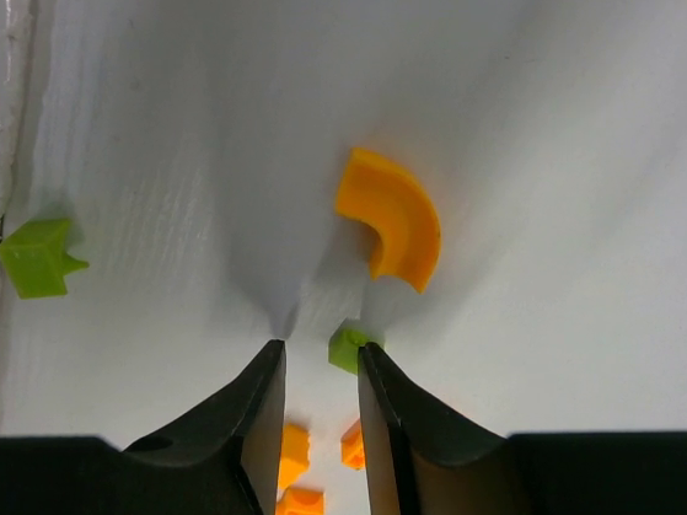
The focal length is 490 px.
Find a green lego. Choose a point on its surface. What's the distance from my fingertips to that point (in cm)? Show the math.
Where the fingertips would meet: pixel (320, 351), depth ≈ 14.9 cm
Green lego: pixel (32, 256), depth ≈ 12.4 cm
Forward = object depth - fingertip depth = 12.4 - 14.9 = -2.5 cm
Right of the fingertips ≈ -7.4 cm
Down from the fingertips ≈ -2.8 cm
Distance = √(forward² + right² + down²) = √((-2.5)² + (-7.4)² + (-2.8)²) = 8.3 cm
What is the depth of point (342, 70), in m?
0.113
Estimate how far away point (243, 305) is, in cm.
15.0
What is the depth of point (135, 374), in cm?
16.4
